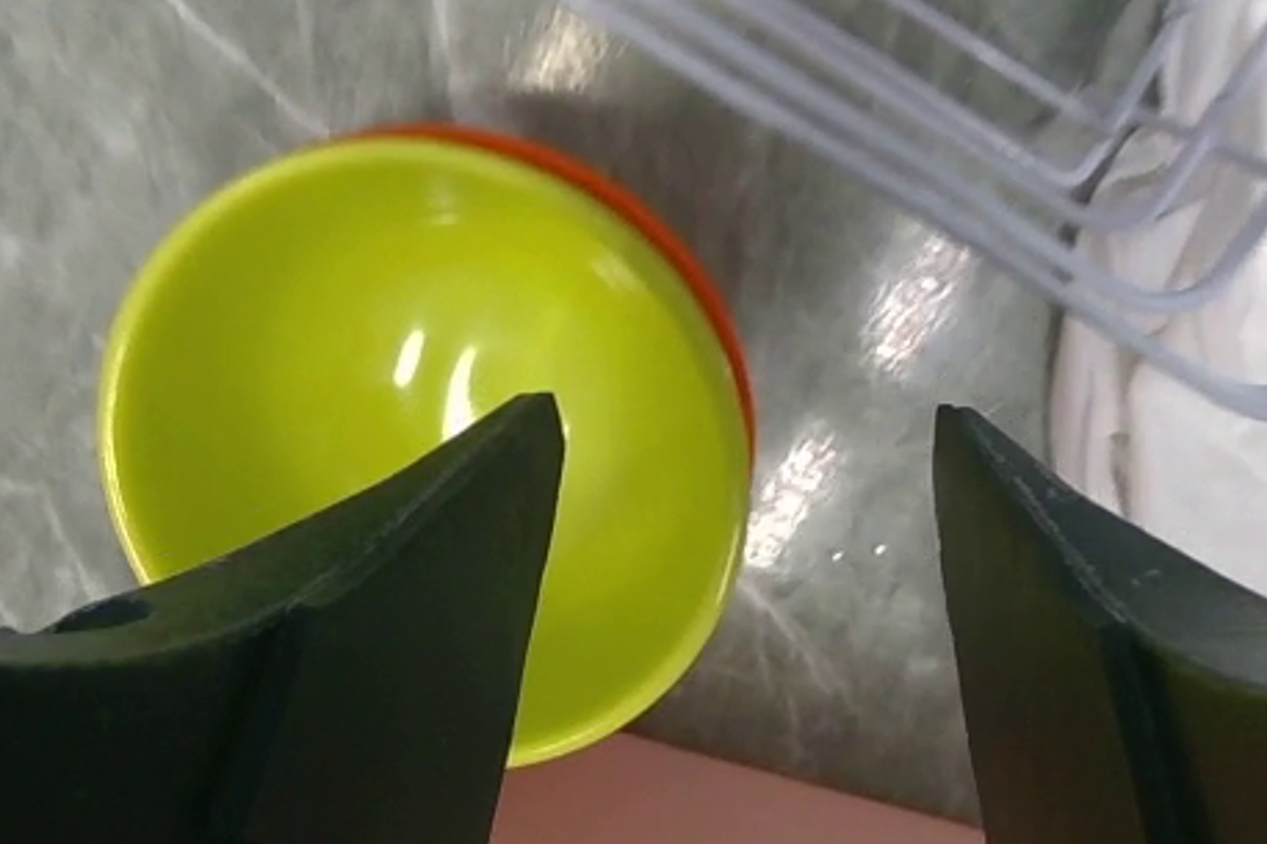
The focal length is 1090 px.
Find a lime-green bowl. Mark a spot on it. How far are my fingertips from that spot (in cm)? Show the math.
Where the fingertips would meet: at (744, 426), depth ≈ 14.9 cm
Lime-green bowl: at (377, 289), depth ≈ 20.8 cm
Ahead = object depth − fingertip depth = 20.8 − 14.9 = 5.9 cm
Right of the fingertips ≈ -7.3 cm
Down from the fingertips ≈ -1.9 cm
Distance = √(ahead² + right² + down²) = √(5.9² + (-7.3)² + (-1.9)²) = 9.6 cm
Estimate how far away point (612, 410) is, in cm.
21.3
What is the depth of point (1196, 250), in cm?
22.9
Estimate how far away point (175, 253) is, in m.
0.174
